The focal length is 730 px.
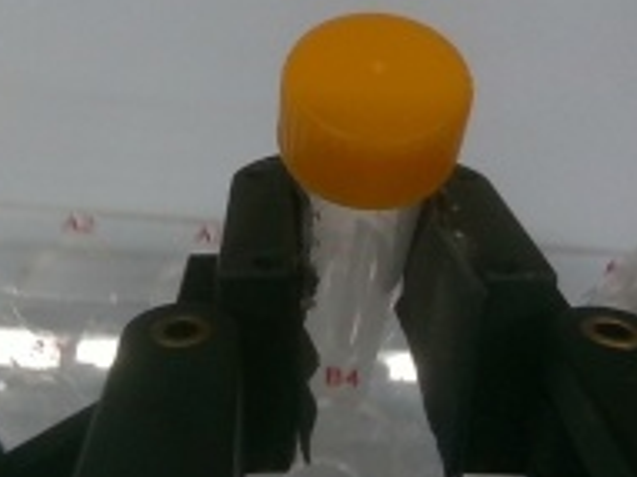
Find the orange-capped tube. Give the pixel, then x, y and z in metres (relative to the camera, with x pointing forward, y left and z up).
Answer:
(371, 125), at (0.062, -0.005, 0.010)

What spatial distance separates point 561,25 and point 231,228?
0.735 feet

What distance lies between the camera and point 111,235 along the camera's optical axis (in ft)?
0.421

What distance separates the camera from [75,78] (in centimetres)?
23.6

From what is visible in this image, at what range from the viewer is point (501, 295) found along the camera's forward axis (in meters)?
0.074

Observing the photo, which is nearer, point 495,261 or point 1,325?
point 495,261

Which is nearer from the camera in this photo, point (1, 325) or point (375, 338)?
point (375, 338)

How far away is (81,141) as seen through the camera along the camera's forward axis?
22.3 cm

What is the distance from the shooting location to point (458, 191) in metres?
0.088

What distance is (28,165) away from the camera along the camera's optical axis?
0.217 m

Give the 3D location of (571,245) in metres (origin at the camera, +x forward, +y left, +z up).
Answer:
(0.217, -0.074, -0.002)

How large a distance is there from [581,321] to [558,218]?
0.155 m

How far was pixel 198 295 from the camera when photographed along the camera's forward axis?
84 mm

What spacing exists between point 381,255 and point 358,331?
0.55 inches

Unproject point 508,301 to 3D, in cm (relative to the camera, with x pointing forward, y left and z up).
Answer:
(7.4, -1.9, -0.6)

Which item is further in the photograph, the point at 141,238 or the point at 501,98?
the point at 501,98

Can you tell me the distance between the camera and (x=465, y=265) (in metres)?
0.077
